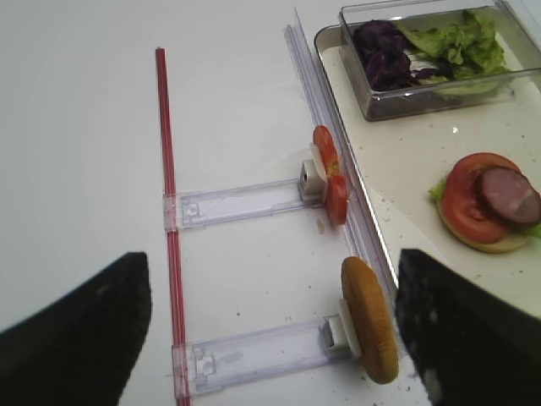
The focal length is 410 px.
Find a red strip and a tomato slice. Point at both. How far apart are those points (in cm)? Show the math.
Red strip: at (173, 249), depth ≈ 38.2 cm
Tomato slice: at (336, 189), depth ≈ 34.9 cm
Gap in the image plane ≈ 15.5 cm
Depth gap = 38.2 − 34.9 = 3.3 cm
Distance = √(gap in the image plane² + depth gap²) = √(15.5² + 3.3²) = 15.8 cm
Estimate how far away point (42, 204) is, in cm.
40.5
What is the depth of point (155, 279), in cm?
36.8
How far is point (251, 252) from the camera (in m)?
0.381
